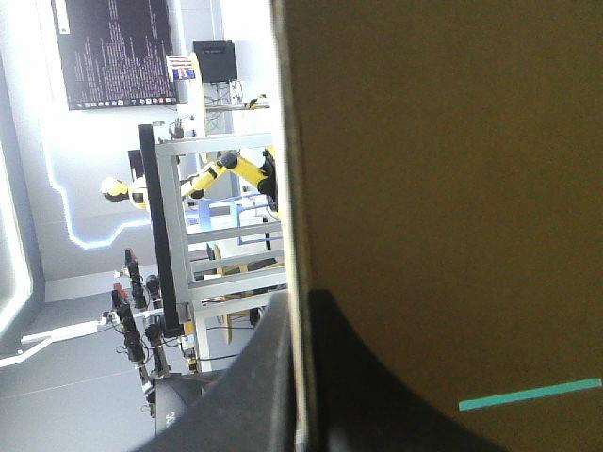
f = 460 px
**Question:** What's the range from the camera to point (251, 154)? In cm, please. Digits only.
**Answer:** 386.1

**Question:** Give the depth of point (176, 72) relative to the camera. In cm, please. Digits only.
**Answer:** 410.4

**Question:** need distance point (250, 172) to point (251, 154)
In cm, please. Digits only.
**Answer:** 21.3

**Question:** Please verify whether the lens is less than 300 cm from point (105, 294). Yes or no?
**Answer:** No.

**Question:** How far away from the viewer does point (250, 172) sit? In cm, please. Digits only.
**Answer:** 371.9

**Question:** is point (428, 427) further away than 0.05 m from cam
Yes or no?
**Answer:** Yes.

